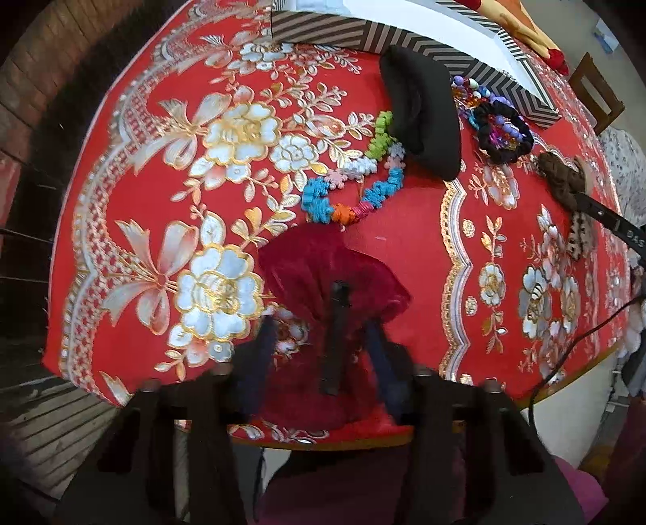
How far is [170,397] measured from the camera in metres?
0.064

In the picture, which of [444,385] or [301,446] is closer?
[444,385]

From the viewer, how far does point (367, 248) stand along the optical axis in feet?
0.454

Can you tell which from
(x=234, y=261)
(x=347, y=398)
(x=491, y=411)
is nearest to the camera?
(x=491, y=411)

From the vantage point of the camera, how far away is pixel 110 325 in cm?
11.8

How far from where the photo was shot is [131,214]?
0.128m

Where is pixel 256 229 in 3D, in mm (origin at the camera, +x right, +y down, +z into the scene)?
(-35, -20, 134)

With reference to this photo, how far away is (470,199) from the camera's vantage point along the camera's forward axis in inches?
5.90

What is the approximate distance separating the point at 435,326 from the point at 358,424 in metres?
0.073

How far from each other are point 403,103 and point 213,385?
0.171 meters

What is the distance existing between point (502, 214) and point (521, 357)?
0.115m

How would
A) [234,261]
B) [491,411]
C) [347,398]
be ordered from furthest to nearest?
[234,261] → [347,398] → [491,411]

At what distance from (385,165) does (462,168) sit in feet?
0.217

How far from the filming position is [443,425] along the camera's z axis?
5.2cm

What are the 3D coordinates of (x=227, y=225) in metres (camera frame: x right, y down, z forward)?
(-0.052, -0.022, 0.133)

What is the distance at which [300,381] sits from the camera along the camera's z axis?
4.47 inches

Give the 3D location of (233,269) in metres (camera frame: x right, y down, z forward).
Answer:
(-0.047, 0.003, 0.131)

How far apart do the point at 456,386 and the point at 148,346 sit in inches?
6.30

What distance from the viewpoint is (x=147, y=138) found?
135 mm

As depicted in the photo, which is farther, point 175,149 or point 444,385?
point 175,149

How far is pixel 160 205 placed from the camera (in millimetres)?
131

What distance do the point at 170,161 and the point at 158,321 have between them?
103 mm

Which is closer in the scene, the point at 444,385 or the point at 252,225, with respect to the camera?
the point at 444,385
